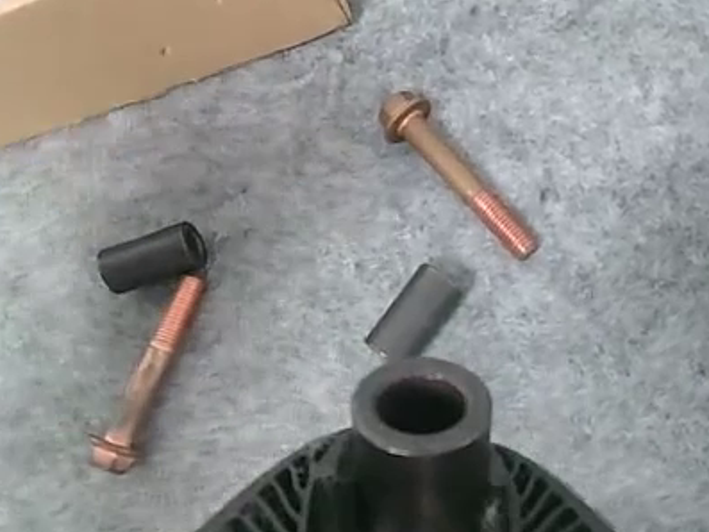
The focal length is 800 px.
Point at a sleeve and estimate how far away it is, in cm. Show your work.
Position in the image: (152, 257)
Endpoints: (145, 234), (160, 284)
Apparent size = √((160 − 145)² + (284 − 234)²) = 52 px
True size ≈ 1.8 cm
Depth = focal length × true size ÷ apparent size = 800 × 1.8 ÷ 52 = 27.7 cm
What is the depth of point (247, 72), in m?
0.319
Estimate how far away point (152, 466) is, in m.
0.290
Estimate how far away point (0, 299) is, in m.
0.314
